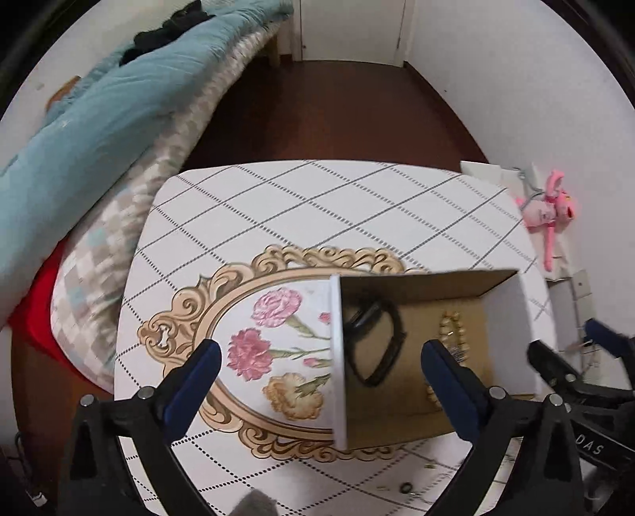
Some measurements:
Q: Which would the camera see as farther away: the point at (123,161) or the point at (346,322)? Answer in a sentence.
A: The point at (123,161) is farther.
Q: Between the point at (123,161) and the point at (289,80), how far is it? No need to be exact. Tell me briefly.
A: 147 cm or so.
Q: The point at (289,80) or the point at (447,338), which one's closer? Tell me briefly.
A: the point at (447,338)
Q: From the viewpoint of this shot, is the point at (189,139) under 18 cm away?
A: No.
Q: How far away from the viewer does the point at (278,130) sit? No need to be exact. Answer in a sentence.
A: The point at (278,130) sits about 99 cm away.
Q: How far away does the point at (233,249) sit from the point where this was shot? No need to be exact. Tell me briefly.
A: About 25 cm from the camera.
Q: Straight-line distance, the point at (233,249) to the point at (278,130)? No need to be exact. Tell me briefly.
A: roughly 98 cm
